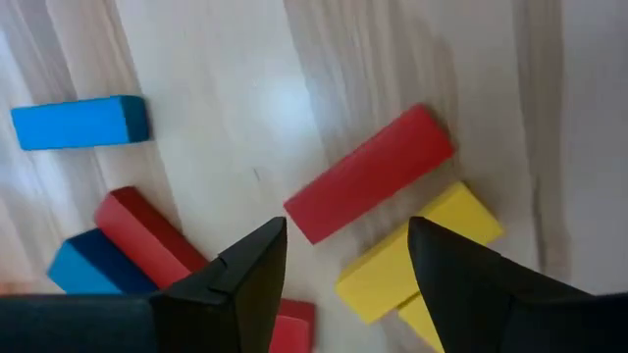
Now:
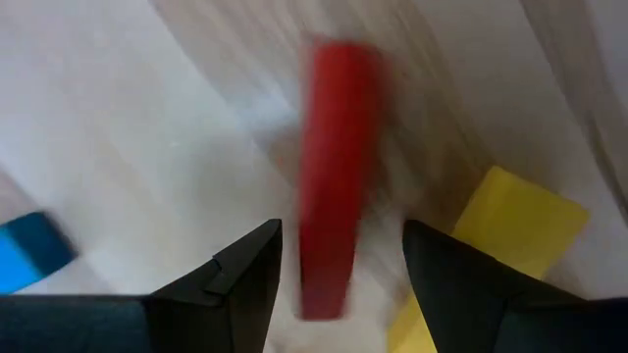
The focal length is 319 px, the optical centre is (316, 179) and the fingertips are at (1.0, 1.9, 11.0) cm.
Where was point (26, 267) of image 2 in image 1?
[122, 130]
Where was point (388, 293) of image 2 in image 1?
[357, 246]
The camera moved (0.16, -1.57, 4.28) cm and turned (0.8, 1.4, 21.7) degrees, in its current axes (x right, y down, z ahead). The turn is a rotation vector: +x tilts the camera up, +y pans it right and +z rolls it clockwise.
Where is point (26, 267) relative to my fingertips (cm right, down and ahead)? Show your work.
Same point in image 1: (122, 130)
Lens distortion: small
With the camera's turn undone = (122, 130) rotated by (-0.8, -1.4, -21.7) degrees = (108, 211)
Parallax in x = 108 - 26 = 82 px
Pixels from centre = 108 - 316 = -208 px
Depth = (focal length * move right - pixels from centre * move ahead) / parallax = (319 * 0.16 - (-208) * 4.28) / 82 = (51.04 - (-890.24)) / 82 = 941.28 / 82 = 11.5 cm
Right of the camera = (x - centre x) * depth / focal length = (26 - 316) * 11.5 / 319 = -10.5 cm
Down from the camera = (y - centre y) * depth / focal length = (267 - 179) * 11.5 / 319 = 3.2 cm
From the fingertips = (right, down, depth) - fingertips = (-10.5, 3.2, 11.5) - (1.0, 1.9, 11.0) = (-11.5, 1.3, 0.5) cm
Between the fingers? no
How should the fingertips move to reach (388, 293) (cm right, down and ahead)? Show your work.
Same point in image 1: (357, 246)
Lens distortion: small
With the camera's turn undone = (357, 246) rotated by (-0.8, -1.4, -21.7) degrees = (372, 232)
Parallax in y = 232 - 293 = -61 px
Pixels from centre = 232 - 179 = 53 px
Depth = (focal length * move down - pixels from centre * move ahead) / parallax = (319 * (-1.57) - 53 * 4.28) / (-61) = (-500.83 - 226.84) / (-61) = -727.67 / (-61) = 11.9 cm
Right of the camera = (x - centre x) * depth / focal length = (388 - 316) * 11.9 / 319 = 2.7 cm
Down from the camera = (y - centre y) * depth / focal length = (293 - 179) * 11.9 / 319 = 4.3 cm
From the fingertips = (right, down, depth) - fingertips = (2.7, 4.3, 11.9) - (1.0, 1.9, 11.0) = (1.7, 2.4, 0.9) cm
Between the fingers? no
